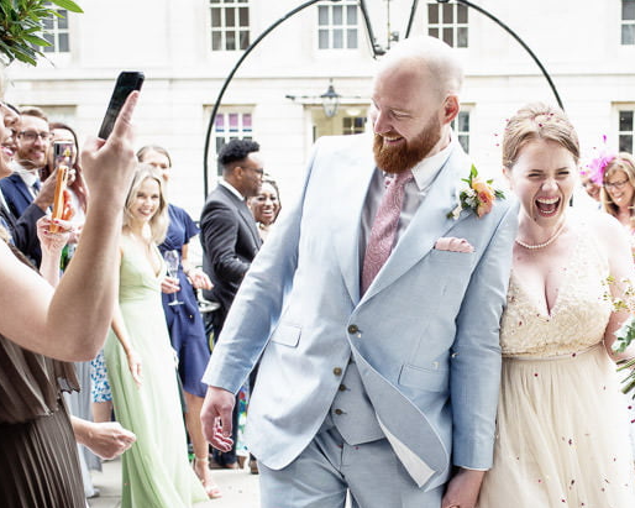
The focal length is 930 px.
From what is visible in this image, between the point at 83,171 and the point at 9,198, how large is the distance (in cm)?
366

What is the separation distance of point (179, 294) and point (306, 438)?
12.1 ft

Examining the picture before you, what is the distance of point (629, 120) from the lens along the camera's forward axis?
23240mm

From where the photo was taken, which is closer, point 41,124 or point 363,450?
point 363,450

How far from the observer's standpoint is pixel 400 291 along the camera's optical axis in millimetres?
2812

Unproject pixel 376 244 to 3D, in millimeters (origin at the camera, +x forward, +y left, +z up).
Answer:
(2920, -185, 31)

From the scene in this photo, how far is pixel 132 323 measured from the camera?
216 inches

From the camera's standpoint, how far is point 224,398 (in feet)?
10.0

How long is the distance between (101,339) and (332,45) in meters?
22.5

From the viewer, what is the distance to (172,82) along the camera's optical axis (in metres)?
23.9

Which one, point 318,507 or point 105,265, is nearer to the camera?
point 105,265

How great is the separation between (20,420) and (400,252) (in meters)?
1.19

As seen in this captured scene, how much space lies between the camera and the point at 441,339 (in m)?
2.85

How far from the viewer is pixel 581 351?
10.3 ft

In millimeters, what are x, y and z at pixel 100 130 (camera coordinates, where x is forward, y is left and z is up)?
(1894, 426, 242)

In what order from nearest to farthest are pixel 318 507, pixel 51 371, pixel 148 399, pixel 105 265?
1. pixel 105 265
2. pixel 51 371
3. pixel 318 507
4. pixel 148 399

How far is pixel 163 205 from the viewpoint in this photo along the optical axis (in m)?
5.88

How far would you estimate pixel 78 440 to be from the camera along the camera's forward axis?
2830 mm

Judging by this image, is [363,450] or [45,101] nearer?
[363,450]

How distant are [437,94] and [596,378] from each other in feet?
3.75

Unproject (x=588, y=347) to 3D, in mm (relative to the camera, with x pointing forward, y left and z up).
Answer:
(3165, -942, -325)

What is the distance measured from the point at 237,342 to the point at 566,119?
4.31 feet

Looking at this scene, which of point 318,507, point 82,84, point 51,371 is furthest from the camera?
point 82,84
